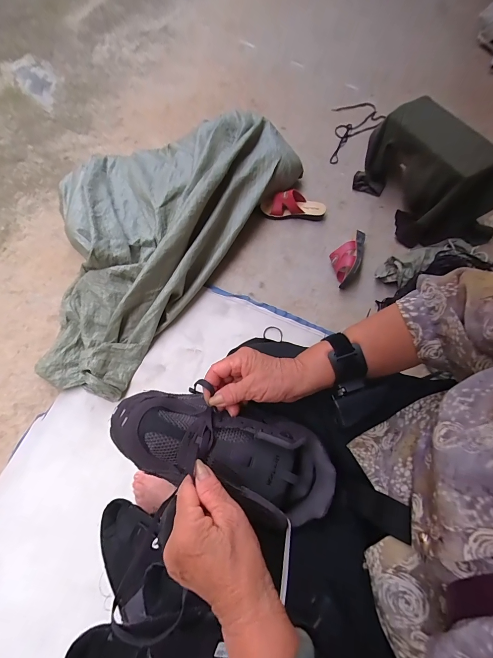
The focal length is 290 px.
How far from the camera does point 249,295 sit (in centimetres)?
95.9

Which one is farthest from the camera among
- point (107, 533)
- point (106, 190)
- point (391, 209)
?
point (391, 209)

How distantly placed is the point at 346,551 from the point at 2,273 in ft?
3.952

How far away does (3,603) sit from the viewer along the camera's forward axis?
2.092 feet

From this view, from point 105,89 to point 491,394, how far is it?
1.952 metres

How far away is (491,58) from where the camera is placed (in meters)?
1.643

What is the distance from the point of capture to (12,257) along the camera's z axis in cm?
104.1

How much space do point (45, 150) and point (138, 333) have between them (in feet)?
3.340

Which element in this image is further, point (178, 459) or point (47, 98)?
point (47, 98)

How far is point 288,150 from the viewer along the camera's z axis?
1.052 metres

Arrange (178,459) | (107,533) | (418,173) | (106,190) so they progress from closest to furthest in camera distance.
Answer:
(178,459) < (107,533) < (106,190) < (418,173)

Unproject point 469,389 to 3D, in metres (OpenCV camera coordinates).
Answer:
(0.188, 0.051, 0.248)

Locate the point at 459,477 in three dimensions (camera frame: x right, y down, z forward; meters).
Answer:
(0.149, 0.104, 0.205)

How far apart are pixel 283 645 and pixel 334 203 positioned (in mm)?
1221

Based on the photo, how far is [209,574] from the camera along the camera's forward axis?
0.219 meters

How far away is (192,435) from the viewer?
0.333 meters

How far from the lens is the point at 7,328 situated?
0.907m

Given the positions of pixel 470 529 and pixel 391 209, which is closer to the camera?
pixel 470 529

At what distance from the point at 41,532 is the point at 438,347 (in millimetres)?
912

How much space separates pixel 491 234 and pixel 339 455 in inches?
45.49

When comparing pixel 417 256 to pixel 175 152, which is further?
pixel 175 152

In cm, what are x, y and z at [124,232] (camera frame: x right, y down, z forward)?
(-36.3, -28.6, 87.5)

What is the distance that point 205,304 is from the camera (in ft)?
3.078
